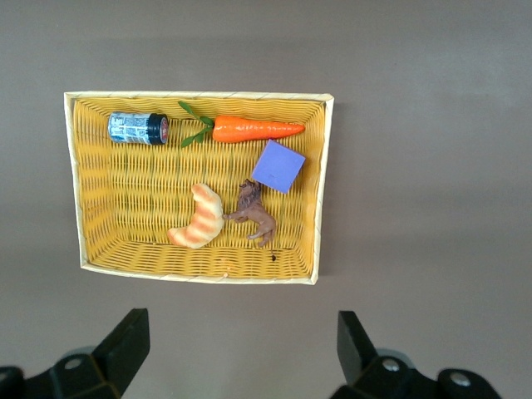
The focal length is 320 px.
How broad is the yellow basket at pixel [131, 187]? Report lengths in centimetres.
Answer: 37.9
